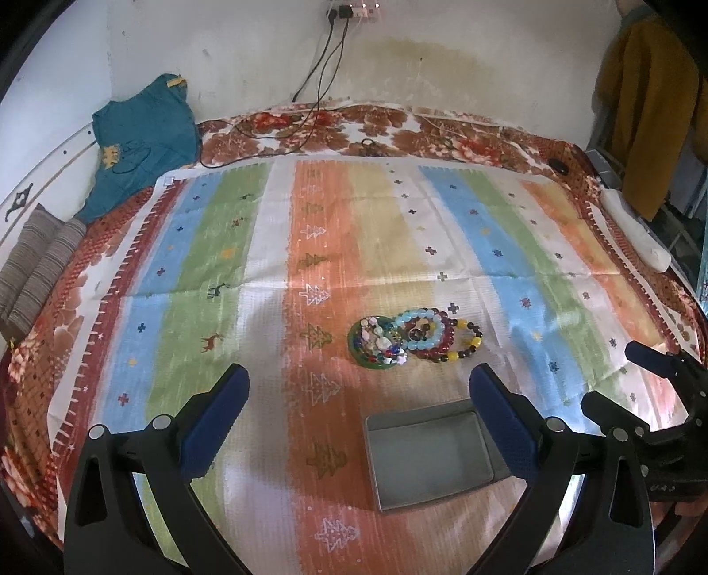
The spot at pixel (258, 85) sits 69.7 centimetres from the camera.
Between the spot at pixel (161, 392) and the spot at pixel (258, 85), the distance is 96.0 centimetres.
As the crow flies, the spot at pixel (283, 265) to the spot at pixel (168, 240) is 26.3 centimetres.
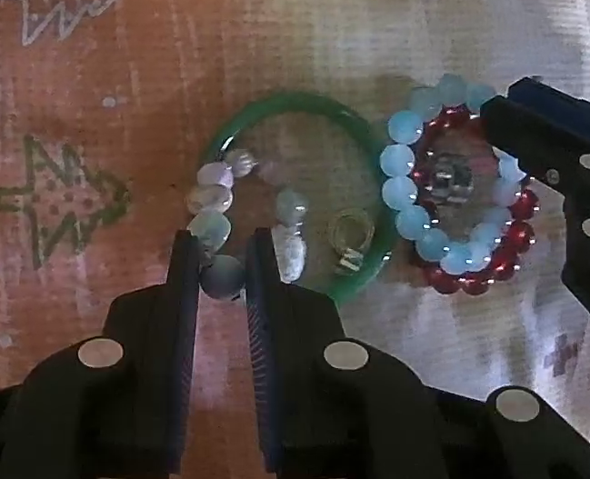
The spot at pixel (350, 343) sits 8.8 centimetres from the camera.
Between the spot at pixel (132, 209) and the spot at pixel (106, 354), the distance is 9.0 centimetres.
As the crow flies, the spot at pixel (350, 343) to the spot at pixel (266, 110) is 11.2 centimetres.
